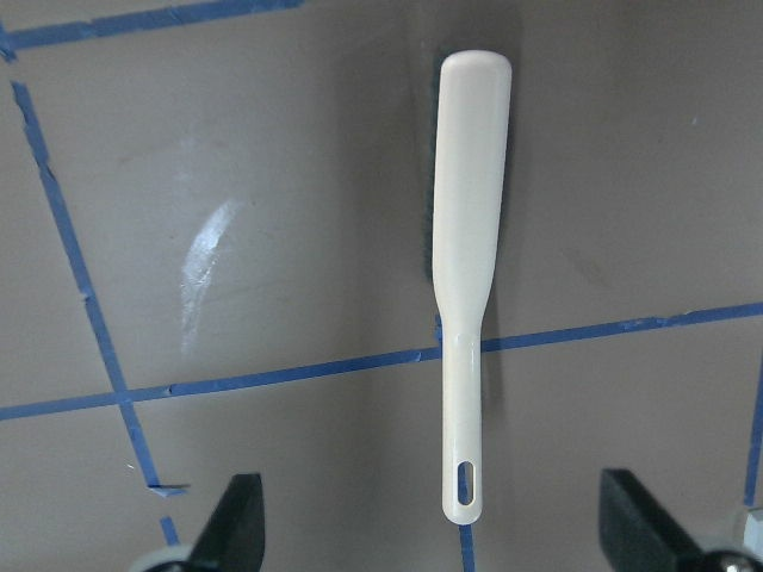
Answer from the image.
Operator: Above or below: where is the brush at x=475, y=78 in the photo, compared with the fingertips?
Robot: In the photo, the brush at x=475, y=78 is above the fingertips.
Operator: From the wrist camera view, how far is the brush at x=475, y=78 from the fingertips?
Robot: The fingertips are 21.7 centimeters from the brush at x=475, y=78.
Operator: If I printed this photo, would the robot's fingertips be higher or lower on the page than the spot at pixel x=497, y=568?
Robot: In the photo, the robot's fingertips appear higher than the spot at pixel x=497, y=568.
